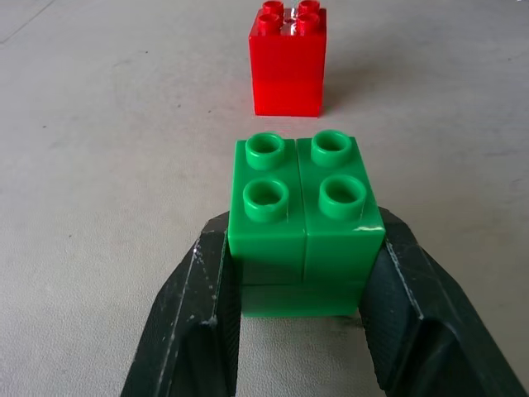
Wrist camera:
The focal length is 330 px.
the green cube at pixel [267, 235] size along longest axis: 3.8 centimeters
